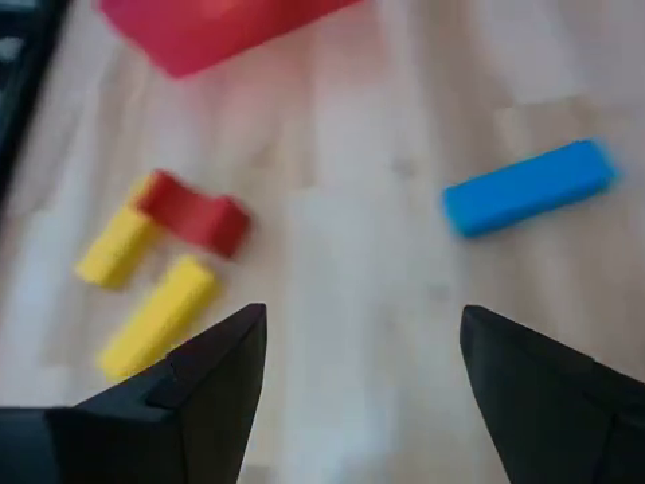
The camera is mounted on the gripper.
### After a horizontal flip of the picture, would the blue block located at column 555, row 179 sit further to the left or right than the red block located at column 206, row 221?
left

### Turn this picture upside down. Is the blue block located at column 555, row 179 then on the left or right of the red block located at column 206, row 221?
left

